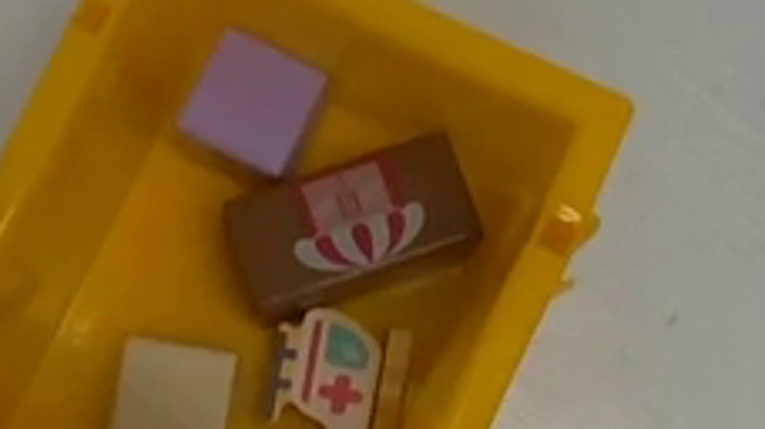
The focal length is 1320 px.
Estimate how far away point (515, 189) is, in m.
0.32
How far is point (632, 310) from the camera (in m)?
0.35
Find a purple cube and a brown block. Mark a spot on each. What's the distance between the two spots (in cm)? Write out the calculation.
Purple cube: at (253, 102), depth ~ 32.9 cm
Brown block: at (320, 236), depth ~ 32.4 cm
Gap in the image plane ~ 3.8 cm
Depth gap = 32.9 - 32.4 = 0.5 cm
Total distance = sqrt(gap in the image plane**2 + depth gap**2) = sqrt(3.8**2 + 0.5**2) = 3.8 cm
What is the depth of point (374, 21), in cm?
29.1
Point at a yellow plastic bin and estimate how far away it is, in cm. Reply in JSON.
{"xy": [88, 242], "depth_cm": 34.0}
